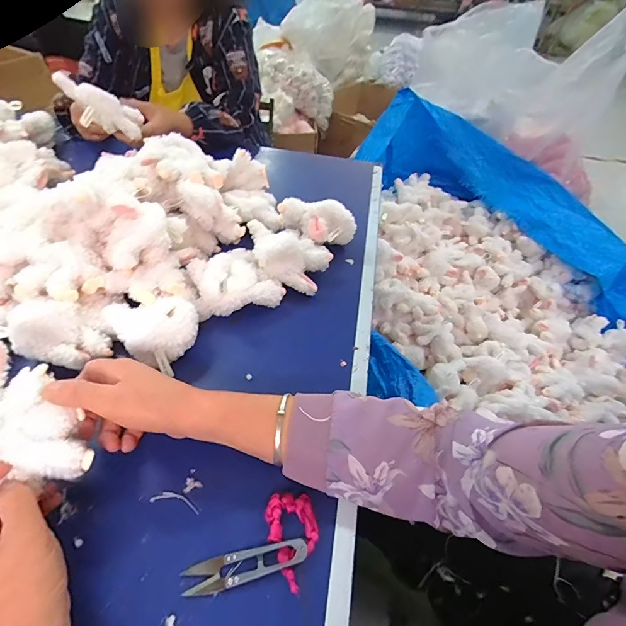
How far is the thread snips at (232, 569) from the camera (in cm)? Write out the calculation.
Edge pixels: (181, 593), (307, 550)
Real size ≈ 11.2 cm
Size in pixels = √((307 − 181)² + (593 − 550)²) = 133 px
Focal length ≈ 360 px
Distance = focal length × real size / size in pixels = 360 × 11.2 / 133 = 30.3 cm
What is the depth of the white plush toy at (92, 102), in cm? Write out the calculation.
Edge pixels: (51, 79), (144, 121)
Real size ≈ 17.3 cm
Size in pixels = √((144 − 51)² + (121 − 79)²) = 102 px
Distance = focal length × real size / size in pixels = 360 × 17.3 / 102 = 61.1 cm
